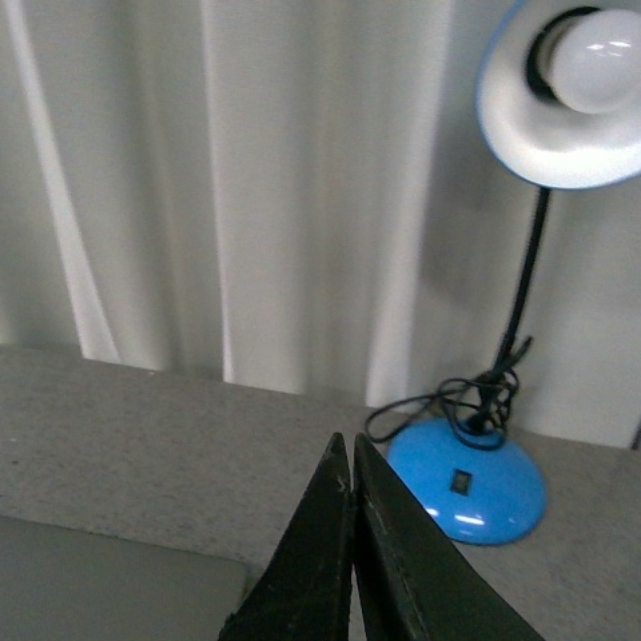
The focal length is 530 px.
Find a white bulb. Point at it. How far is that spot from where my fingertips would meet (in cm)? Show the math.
Where the fingertips would meet: pixel (331, 446), depth ≈ 10.0 cm
White bulb: pixel (598, 60), depth ≈ 26.0 cm
Forward = object depth - fingertip depth = 26.0 - 10.0 = 16.0 cm
Right of the fingertips ≈ 14.5 cm
Down from the fingertips ≈ -15.4 cm
Total distance = √(forward² + right² + down²) = √(16.0² + 14.5² + (-15.4)²) = 26.5 cm
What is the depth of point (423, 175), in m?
0.41
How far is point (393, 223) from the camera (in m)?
0.45
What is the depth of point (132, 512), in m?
0.45
